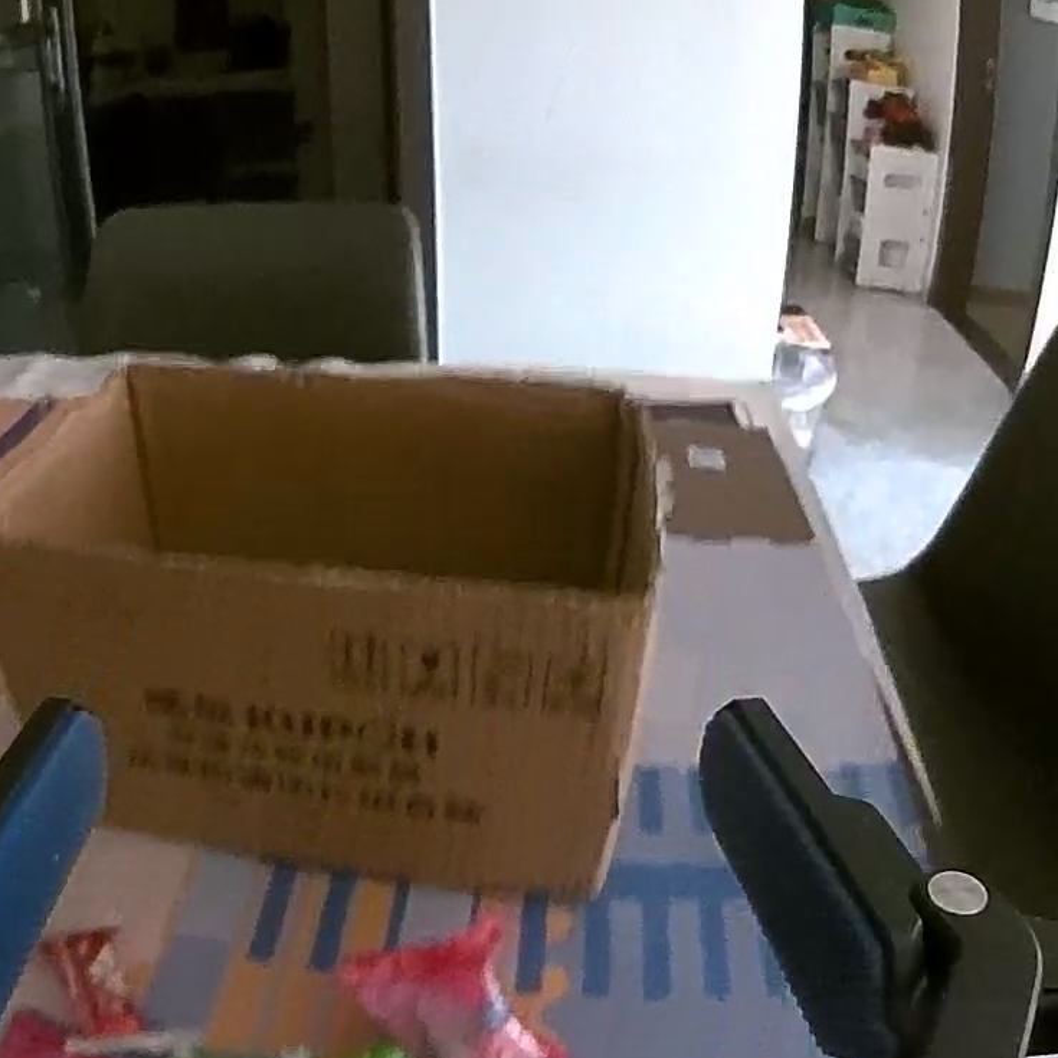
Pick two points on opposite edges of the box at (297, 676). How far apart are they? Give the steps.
True size ~ 20.3 cm
Edges: (281, 858), (326, 373)
Apparent size = sqrt((326 - 281)**2 + (858 - 373)**2) = 487 px
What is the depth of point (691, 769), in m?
0.366
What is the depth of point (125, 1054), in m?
0.246
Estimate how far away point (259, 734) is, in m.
0.288
